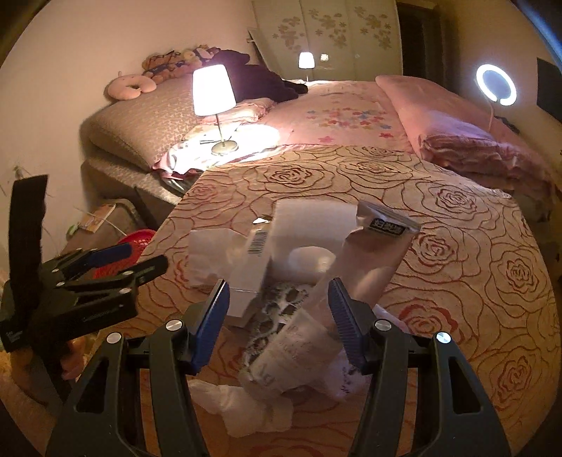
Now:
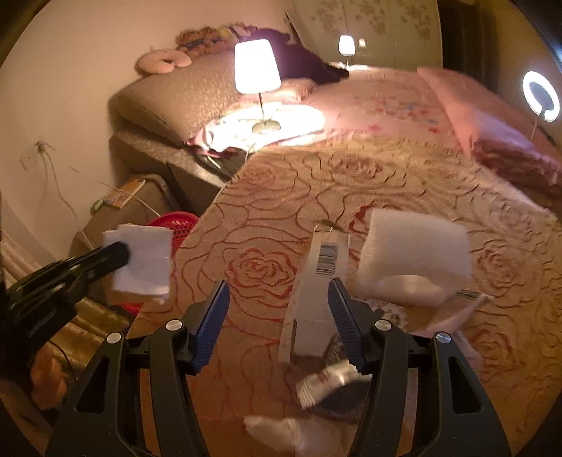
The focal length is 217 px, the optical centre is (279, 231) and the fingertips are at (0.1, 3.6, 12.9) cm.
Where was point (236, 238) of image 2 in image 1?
[183, 244]
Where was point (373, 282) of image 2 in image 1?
[284, 266]
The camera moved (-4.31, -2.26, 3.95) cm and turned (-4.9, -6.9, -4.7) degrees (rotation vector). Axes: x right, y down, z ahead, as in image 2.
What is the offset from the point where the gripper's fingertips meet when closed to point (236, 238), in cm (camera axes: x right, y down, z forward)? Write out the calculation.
Match in image 1: (183, 244)
Lens distortion: too large to triangulate
Depth ~ 22.7 cm
Right of the camera = (x - centre x) * depth / focal length = (236 - 279) * 22.7 / 217 = -4.5 cm
Down from the camera = (y - centre y) * depth / focal length = (238 - 231) * 22.7 / 217 = 0.7 cm
Offset = (right, down, depth) - fingertips = (-4.5, 0.7, 22.7) - (0.1, 3.6, 12.9) = (-4.6, -2.9, 9.8) cm
Is that point where the fingertips would close? no
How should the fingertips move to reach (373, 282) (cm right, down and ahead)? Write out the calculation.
Match in image 1: (284, 266)
Lens distortion: too large to triangulate
Depth ~ 13.7 cm
Right of the camera ~ 6.5 cm
Down from the camera ~ 3.5 cm
Offset = (right, down, depth) - fingertips = (6.5, 3.5, 13.7) - (0.1, 3.6, 12.9) = (6.4, -0.1, 0.8) cm
Is that point where the fingertips would close? no
